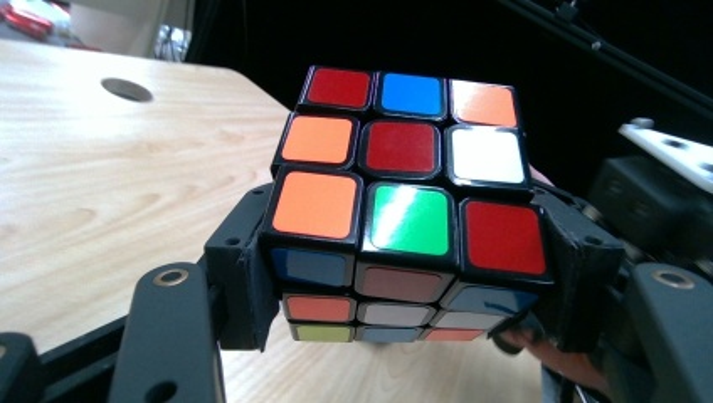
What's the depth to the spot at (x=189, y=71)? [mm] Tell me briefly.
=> Somewhere near 519 mm.
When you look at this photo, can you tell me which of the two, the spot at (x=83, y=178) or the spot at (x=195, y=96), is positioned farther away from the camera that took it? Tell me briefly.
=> That's the spot at (x=195, y=96).
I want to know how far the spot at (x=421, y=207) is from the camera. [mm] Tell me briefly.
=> It's 79 mm away.
